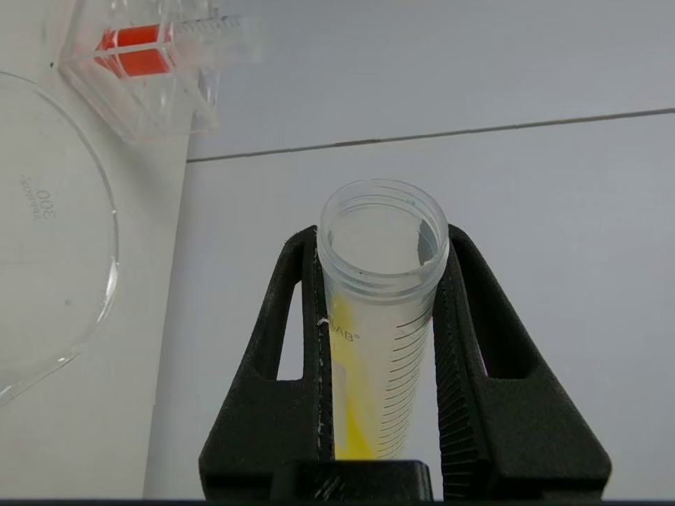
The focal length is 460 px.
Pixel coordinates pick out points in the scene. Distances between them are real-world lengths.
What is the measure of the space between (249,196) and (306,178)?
0.192 ft

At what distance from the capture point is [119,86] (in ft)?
1.021

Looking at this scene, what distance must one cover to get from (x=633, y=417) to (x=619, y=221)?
161 mm

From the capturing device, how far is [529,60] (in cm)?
46.2

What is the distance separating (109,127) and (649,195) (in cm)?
44.4

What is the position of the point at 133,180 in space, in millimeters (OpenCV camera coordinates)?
(-164, -58, 367)

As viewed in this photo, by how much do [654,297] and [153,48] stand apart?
409 millimetres

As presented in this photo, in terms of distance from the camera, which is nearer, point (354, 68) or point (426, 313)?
point (426, 313)

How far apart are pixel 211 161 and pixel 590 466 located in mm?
454

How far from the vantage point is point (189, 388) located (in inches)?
15.14

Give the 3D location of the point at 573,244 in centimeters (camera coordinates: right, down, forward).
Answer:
(20.0, -0.7, 38.7)

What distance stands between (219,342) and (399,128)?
0.874ft

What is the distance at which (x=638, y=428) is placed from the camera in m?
0.329

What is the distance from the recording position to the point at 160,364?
0.396 metres

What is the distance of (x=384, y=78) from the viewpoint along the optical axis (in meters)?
0.480

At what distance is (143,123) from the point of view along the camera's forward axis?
34.5 cm

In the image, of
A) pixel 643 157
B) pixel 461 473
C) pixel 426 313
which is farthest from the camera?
pixel 643 157

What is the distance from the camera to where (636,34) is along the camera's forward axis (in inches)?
17.88

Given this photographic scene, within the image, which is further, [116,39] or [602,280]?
[602,280]

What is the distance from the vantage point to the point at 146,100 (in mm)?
323

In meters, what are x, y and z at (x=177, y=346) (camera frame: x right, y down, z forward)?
(-0.140, 0.082, 0.400)

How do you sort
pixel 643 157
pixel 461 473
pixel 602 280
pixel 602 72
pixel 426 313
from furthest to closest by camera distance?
1. pixel 602 72
2. pixel 643 157
3. pixel 602 280
4. pixel 426 313
5. pixel 461 473

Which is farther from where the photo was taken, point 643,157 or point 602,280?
point 643,157
